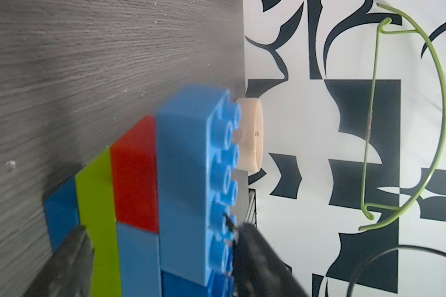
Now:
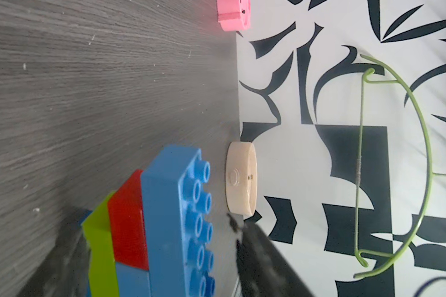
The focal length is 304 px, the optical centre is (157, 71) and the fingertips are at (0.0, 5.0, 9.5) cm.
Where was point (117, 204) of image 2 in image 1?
[122, 151]
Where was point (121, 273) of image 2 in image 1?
[123, 236]
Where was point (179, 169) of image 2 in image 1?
[206, 108]
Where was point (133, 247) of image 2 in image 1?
[142, 204]
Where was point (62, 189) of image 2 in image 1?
[45, 139]
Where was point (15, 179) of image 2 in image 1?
out of view
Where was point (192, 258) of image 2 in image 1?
[215, 221]
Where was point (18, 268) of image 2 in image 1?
out of view
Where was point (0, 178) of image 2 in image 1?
out of view
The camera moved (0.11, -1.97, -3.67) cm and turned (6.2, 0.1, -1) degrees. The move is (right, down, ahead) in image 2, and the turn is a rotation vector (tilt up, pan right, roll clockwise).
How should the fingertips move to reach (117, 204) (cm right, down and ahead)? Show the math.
Same point in image 1: (122, 151)
Lens distortion: small, but non-square pixels can throw off triangulation
Estimated depth ≈ 14.4 cm
Right of the camera ≈ -1.9 cm
Down from the camera ≈ 5.9 cm
From the fingertips = (right, down, depth) − fingertips = (-1.9, 5.9, 14.4) − (0.0, 5.0, 9.5) = (-1.9, 0.9, 4.9) cm
Between the fingers? no
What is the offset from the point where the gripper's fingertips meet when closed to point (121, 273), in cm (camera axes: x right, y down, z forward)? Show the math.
Same point in image 1: (123, 236)
Lens distortion: small
With the camera's turn undone = (123, 236) rotated by (-6.2, -0.1, 1) degrees = (117, 281)
Disparity in y = 281 − 273 = 8 px, too small to triangulate
Estimated depth ≈ 14.6 cm
Right of the camera ≈ -1.7 cm
Down from the camera ≈ 9.1 cm
From the fingertips = (right, down, depth) − fingertips = (-1.7, 9.1, 14.6) − (0.0, 5.0, 9.5) = (-1.7, 4.1, 5.1) cm
Between the fingers? no
